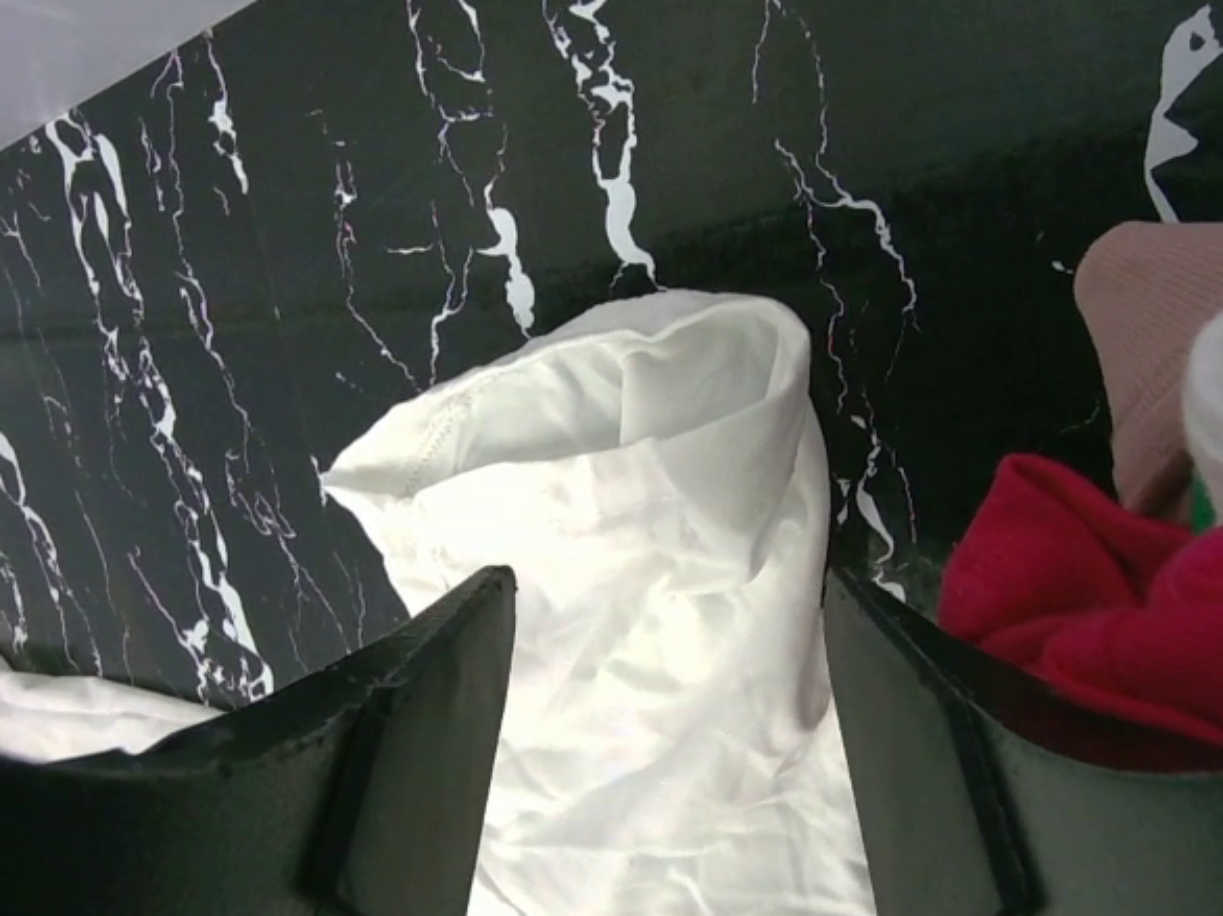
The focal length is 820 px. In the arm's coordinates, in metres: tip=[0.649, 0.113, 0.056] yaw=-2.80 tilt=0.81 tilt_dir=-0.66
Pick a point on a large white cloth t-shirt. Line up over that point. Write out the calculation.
Large white cloth t-shirt: pixel (633, 460)
Where the gripper would land: (714, 557)
Error right in the picture: about -0.018 m
Error up in the picture: about 0.019 m
Picture right, in the arm's axes = (cos(yaw), sin(yaw)) = (cos(-2.80), sin(-2.80)) = (-0.942, -0.335)
Picture up, in the arm's axes = (-sin(yaw), cos(yaw)) = (0.335, -0.942)
Move = error right * picture right + error up * picture up = -0.018 * (-0.942, -0.335) + 0.019 * (0.335, -0.942) = (0.023, -0.012) m
Target = tip + move = (0.649, 0.113) + (0.023, -0.012) = (0.672, 0.101) m
Length of the move = sqrt(0.023^2 + (-0.012)^2) = 0.026 m
Lined up before moving (within 0.02 m)? 0.026 >= 0.02, so no
